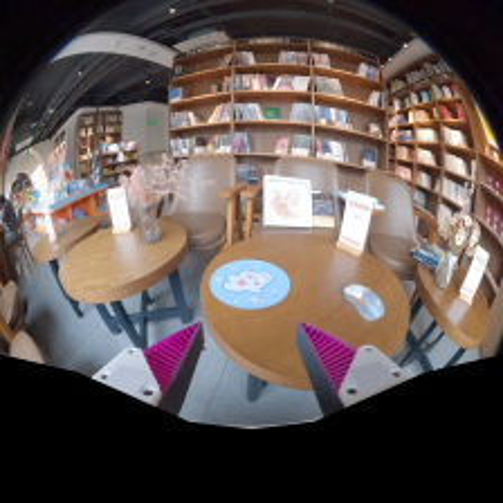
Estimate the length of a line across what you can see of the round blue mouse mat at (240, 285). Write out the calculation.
Physical size: about 20.1 cm
Edges: (209, 285), (288, 285)
Size in the image = 288 - 209 = 79 px
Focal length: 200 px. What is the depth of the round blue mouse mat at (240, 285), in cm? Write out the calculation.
Distance = focal length * physical size / size in the image = 200 * 20.1 / 79 = 50.9 cm
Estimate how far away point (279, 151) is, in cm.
206.6
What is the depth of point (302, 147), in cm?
180.7
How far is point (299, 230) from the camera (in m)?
1.069
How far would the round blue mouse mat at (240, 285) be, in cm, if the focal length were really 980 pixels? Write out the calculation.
Distance = focal length * physical size / size in the image = 980 * 20.1 / 79 = 249.3 cm
